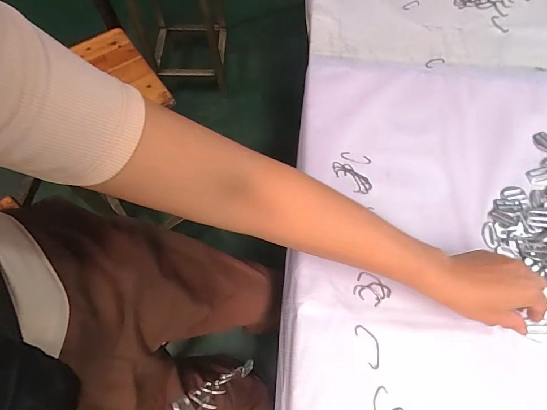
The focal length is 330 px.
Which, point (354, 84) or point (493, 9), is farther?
point (493, 9)

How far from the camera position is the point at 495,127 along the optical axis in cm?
46.9

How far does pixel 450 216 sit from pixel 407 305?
0.133 meters

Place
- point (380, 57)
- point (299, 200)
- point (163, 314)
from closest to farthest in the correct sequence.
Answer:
point (299, 200), point (163, 314), point (380, 57)

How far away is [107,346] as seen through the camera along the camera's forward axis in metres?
0.432

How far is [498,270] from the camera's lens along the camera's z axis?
1.003 feet

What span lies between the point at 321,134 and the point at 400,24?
0.275 metres

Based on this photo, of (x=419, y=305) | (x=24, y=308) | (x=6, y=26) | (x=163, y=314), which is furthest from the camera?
(x=163, y=314)

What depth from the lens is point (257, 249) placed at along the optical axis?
0.938 m

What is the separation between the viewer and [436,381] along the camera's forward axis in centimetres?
34.5

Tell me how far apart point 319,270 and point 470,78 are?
0.390 meters

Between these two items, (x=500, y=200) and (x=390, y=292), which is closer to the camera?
(x=390, y=292)

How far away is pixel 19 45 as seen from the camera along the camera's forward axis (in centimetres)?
15.7

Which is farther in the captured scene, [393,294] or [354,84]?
[354,84]

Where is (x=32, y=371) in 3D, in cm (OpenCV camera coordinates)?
(-22.3, 15.4, 30.1)

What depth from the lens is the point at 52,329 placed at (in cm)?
34.7

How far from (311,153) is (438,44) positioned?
0.953ft

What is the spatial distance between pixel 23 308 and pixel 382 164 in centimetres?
44.7

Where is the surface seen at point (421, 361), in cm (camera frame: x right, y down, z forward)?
(16.1, 16.9, 35.3)

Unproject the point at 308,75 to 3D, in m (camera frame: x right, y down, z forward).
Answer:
(0.055, -0.203, 0.509)

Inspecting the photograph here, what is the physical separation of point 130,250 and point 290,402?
27.5 centimetres

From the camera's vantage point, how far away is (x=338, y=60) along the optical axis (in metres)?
0.513

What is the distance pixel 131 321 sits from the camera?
0.448m
